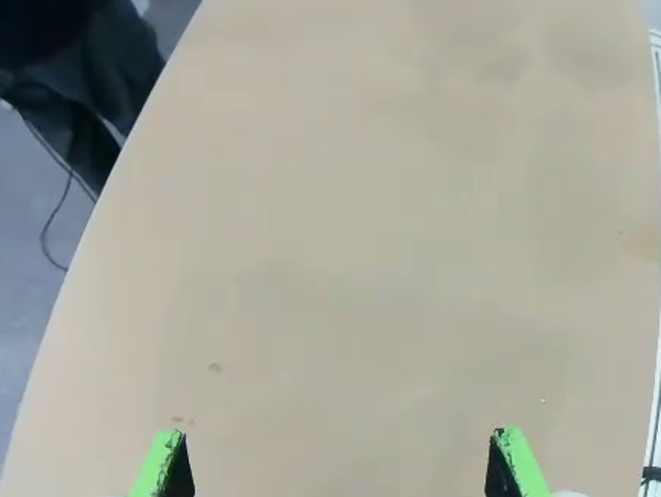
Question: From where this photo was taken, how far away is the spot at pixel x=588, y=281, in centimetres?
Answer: It's about 48.9 centimetres away.

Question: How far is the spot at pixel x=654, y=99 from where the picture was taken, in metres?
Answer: The camera is 0.569 metres from the spot at pixel x=654, y=99.

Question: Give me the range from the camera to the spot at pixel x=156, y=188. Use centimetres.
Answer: Roughly 57.3 centimetres from the viewpoint.

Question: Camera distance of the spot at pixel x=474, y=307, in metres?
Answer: Approximately 0.490 metres.

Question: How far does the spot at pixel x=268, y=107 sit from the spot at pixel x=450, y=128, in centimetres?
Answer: The distance is about 20.1 centimetres.

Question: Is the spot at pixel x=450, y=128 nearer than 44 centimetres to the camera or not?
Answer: no

